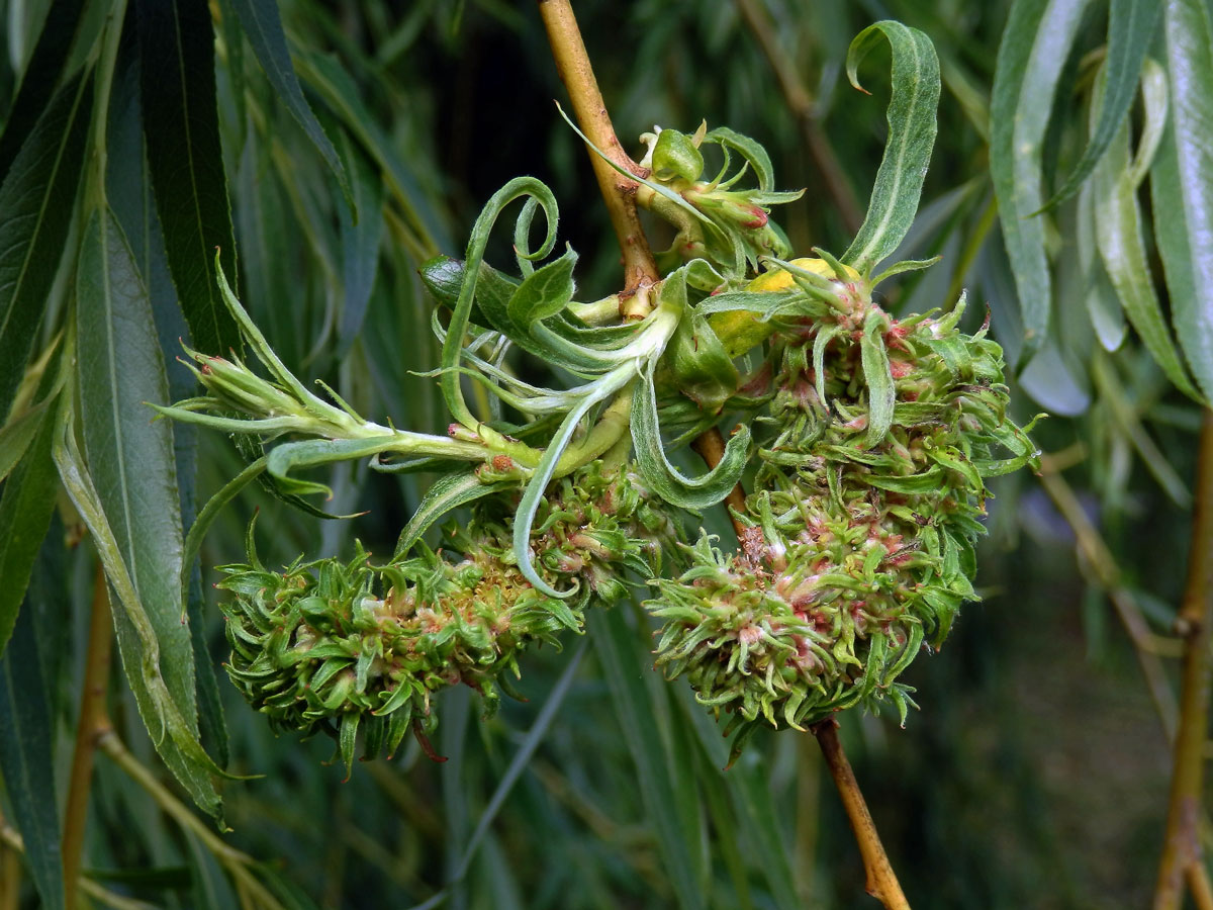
Prompt: what is distance of the green gall cluster at (847, 512) to the camera
Response: About 0.208 m

Prompt: what is distance of the spot at (468, 477) to the camera
Response: About 0.210 m

Prompt: what is distance of the narrow lanceolate leaf at (134, 480) to the camera
Response: About 0.231 m

